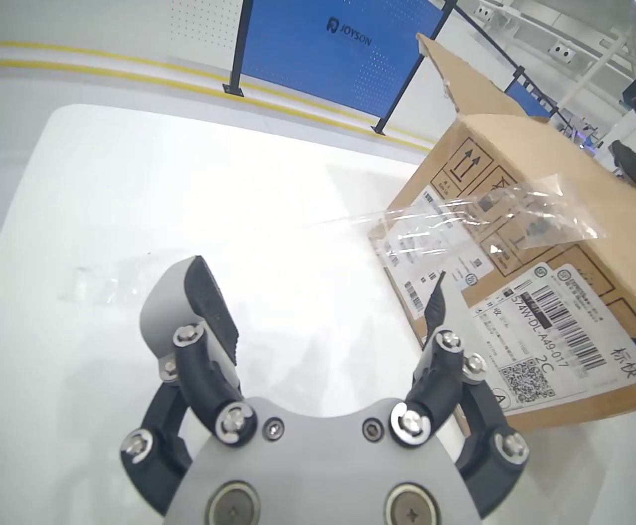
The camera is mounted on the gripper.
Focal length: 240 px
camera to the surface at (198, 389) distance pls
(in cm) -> 6.1
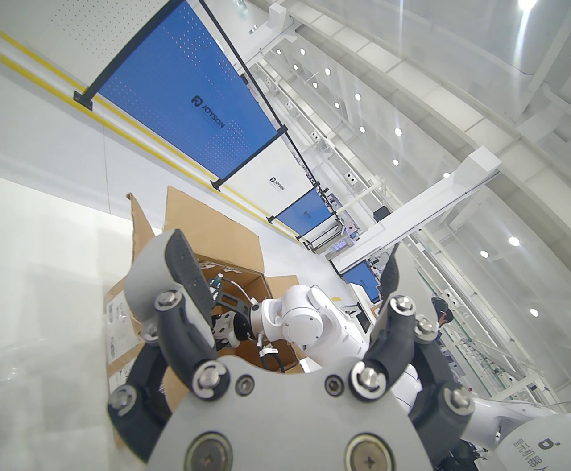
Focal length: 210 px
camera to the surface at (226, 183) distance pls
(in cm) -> 286.0
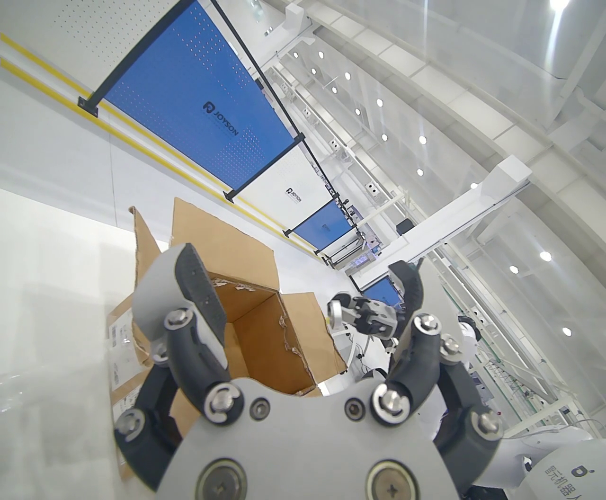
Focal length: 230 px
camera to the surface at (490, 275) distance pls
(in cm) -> 704.5
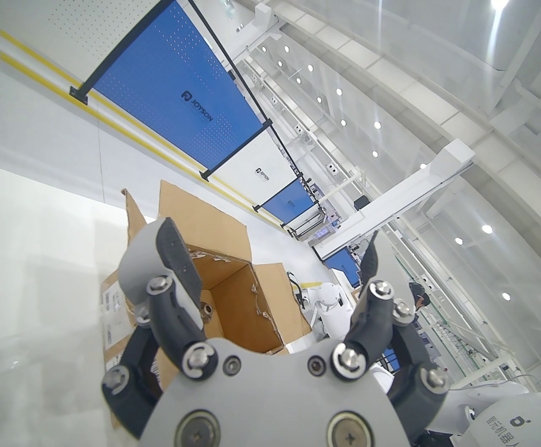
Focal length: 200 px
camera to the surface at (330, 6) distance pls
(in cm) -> 712.7
